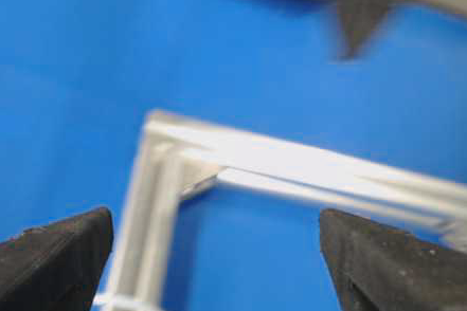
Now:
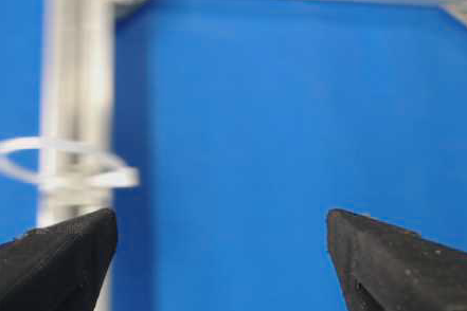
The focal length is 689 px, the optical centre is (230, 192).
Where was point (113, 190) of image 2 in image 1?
out of view
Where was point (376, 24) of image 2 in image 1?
hidden
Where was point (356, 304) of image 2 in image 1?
on the gripper
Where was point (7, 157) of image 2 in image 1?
hidden
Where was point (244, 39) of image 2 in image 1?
[278, 236]
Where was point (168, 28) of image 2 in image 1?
[218, 217]
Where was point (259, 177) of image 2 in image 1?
out of view
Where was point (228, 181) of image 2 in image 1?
out of view
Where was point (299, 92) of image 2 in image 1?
[318, 287]
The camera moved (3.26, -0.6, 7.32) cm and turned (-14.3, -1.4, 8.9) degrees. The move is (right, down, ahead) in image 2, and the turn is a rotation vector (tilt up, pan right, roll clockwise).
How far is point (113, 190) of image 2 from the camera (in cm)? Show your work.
Same point in image 1: out of view, so can't triangulate
Estimated depth: about 35.0 cm
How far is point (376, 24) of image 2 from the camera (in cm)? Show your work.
Same point in image 1: hidden, so can't triangulate
Estimated depth: about 42.2 cm
